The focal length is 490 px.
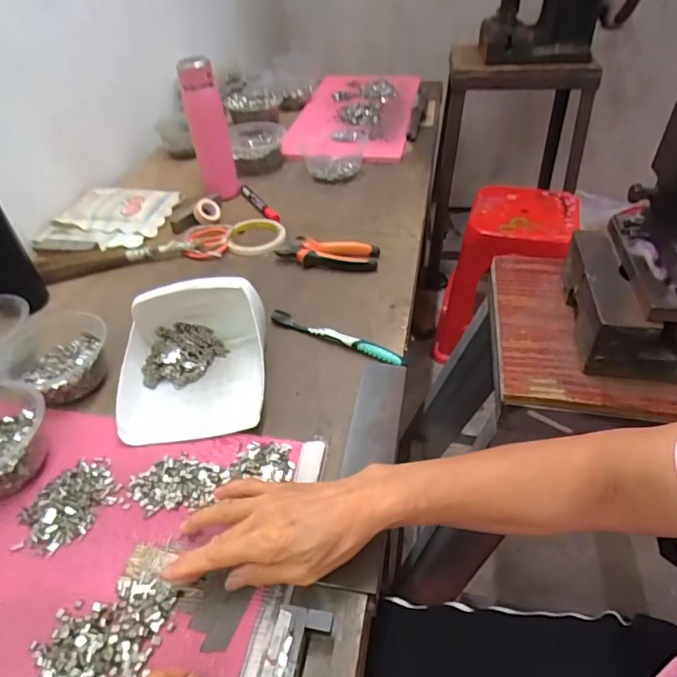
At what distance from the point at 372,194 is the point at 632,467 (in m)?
0.654

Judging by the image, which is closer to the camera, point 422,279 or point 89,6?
point 89,6

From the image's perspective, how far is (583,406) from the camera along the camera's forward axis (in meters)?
0.565

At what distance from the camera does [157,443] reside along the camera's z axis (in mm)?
488

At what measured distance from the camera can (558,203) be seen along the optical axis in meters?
1.355

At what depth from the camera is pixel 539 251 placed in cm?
127.0

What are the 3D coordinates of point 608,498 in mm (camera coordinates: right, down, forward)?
(210, 125, 383)

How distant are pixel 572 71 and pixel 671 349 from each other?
3.823 feet

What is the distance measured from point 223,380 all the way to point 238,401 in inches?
1.64

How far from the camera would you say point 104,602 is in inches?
14.88

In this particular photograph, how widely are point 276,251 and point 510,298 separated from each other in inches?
13.77

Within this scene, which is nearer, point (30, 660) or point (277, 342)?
point (30, 660)

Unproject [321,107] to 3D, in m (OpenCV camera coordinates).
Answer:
(-0.043, -0.573, 1.217)

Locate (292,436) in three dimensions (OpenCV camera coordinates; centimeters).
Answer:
(-4.6, 9.8, 49.0)

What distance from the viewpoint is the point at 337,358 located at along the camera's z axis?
0.582 meters

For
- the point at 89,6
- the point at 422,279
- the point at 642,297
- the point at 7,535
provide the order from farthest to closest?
the point at 422,279 → the point at 89,6 → the point at 642,297 → the point at 7,535

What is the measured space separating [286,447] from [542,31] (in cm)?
146.9

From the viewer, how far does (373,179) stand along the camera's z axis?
93.6 cm

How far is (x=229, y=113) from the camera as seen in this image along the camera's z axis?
3.735 feet

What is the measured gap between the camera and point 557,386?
0.577 metres

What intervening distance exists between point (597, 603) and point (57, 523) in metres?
1.010

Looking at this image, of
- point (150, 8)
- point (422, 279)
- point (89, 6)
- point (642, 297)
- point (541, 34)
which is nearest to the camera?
point (642, 297)

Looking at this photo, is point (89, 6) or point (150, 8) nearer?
point (89, 6)
